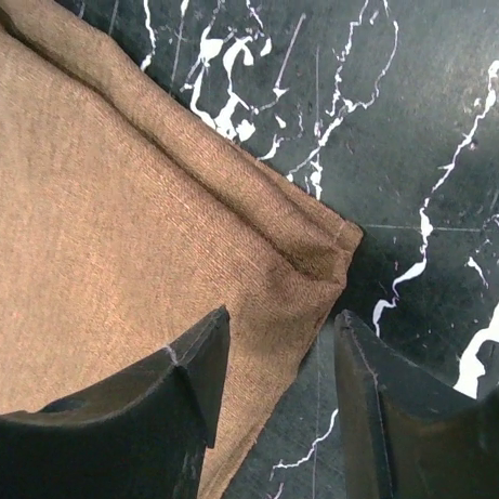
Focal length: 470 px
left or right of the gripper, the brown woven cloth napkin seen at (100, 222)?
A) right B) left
B
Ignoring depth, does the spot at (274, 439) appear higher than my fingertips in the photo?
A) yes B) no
B
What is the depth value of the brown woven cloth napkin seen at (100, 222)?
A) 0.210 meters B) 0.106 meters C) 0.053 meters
A
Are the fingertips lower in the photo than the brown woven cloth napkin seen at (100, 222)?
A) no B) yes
B
